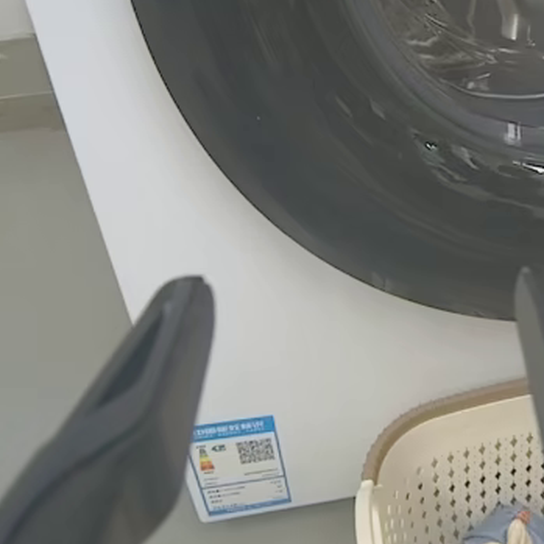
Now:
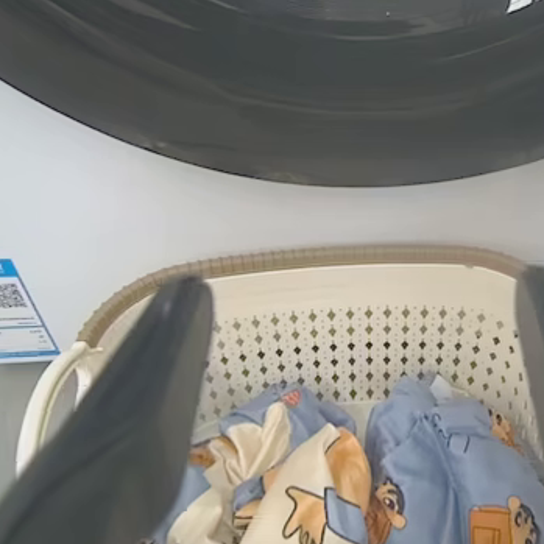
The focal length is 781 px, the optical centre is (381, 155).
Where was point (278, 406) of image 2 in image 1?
[516, 523]
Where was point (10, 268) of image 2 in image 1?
[270, 424]
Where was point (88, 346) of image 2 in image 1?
[373, 482]
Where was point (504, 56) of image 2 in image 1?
out of view
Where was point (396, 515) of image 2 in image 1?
out of view
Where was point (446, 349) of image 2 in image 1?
out of view
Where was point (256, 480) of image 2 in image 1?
out of view
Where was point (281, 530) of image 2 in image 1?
out of view
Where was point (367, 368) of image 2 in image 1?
out of view
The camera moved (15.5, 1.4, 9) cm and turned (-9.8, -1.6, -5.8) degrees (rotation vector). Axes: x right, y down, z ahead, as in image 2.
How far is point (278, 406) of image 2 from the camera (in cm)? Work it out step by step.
Same point in image 1: (516, 523)
Lens distortion: small
Corrected for the turn = (516, 523) rotated by (9.8, 1.6, 5.8) degrees = (500, 384)
Parallax in x = 500 - 278 = 222 px
Pixels from centre = 500 - 381 = 119 px
Depth = (focal length * move right - pixels from centre * move ahead) / parallax = (781 * 15.5 - 119 * 9) / 222 = (12105.5 - 1071) / 222 = 11034.5 / 222 = 49.7 cm
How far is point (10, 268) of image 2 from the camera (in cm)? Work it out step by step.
Same point in image 1: (270, 424)
Lens distortion: small
Corrected for the turn = (270, 424) rotated by (9.8, 1.6, 5.8) degrees = (277, 270)
Parallax in x = 277 - 10 = 267 px
Pixels from centre = 277 - 381 = -104 px
Depth = (focal length * move right - pixels from centre * move ahead) / parallax = (781 * 15.5 - (-104) * 9) / 267 = (12105.5 - (-936)) / 267 = 13041.5 / 267 = 48.8 cm
